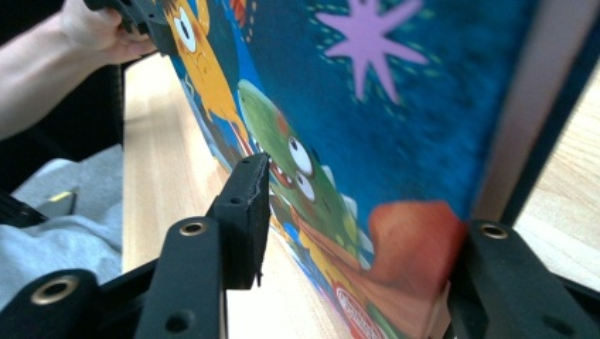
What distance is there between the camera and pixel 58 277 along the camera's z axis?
0.199 feet

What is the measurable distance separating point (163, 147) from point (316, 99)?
29.8 centimetres

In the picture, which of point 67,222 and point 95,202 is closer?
point 67,222

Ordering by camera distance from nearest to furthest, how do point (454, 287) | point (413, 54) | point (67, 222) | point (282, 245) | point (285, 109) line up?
point (413, 54), point (454, 287), point (285, 109), point (282, 245), point (67, 222)

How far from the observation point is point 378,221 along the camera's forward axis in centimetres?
7.4

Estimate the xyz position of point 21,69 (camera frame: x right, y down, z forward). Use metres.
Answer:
(-0.253, -0.091, 0.279)

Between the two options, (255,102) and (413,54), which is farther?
(255,102)

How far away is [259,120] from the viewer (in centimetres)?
11.6

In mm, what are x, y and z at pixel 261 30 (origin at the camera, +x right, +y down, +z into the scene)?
(-10, -37, 82)

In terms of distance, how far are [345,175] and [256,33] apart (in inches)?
1.82

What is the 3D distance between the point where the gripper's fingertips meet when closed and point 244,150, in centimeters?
7.4

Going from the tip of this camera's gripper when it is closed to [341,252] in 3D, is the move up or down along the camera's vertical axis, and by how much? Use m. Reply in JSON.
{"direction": "down", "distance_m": 0.020}

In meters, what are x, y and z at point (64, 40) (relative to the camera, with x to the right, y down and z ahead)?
(-0.204, -0.112, 0.265)

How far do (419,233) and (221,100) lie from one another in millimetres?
130

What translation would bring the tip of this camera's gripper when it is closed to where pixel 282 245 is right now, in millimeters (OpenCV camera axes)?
(-20, 43, 88)

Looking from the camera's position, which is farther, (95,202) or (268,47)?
(95,202)

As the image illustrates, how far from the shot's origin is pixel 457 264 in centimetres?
6.7

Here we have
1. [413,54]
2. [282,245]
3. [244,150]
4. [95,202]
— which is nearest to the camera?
[413,54]

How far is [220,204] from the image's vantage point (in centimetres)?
7.7

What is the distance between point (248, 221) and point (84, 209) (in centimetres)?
159.9

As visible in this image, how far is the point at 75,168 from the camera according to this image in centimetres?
146.6

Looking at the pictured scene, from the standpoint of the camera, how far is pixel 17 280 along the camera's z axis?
281 millimetres

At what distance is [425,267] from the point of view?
0.067m

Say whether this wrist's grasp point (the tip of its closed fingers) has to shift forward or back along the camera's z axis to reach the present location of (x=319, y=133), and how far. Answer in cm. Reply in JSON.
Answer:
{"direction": "back", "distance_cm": 3.3}

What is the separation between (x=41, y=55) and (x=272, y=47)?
0.999 feet

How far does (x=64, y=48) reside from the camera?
0.270 meters

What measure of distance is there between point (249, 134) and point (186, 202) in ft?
0.459
